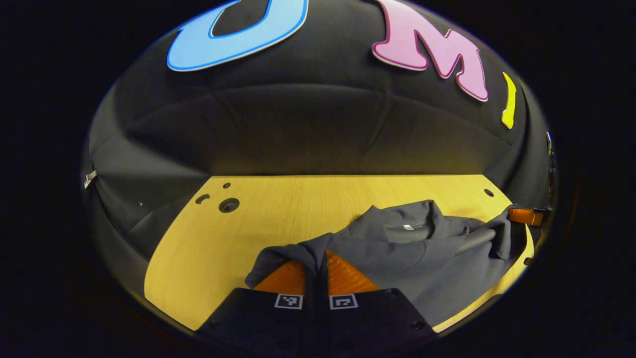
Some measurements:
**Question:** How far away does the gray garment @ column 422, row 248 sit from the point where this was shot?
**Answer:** 191 mm.

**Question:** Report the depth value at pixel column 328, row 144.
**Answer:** 339 mm.

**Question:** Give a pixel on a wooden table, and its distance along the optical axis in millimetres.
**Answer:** column 278, row 209, 331 mm

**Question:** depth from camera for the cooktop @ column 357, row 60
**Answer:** I can't tell, because I don't see any cooktop.

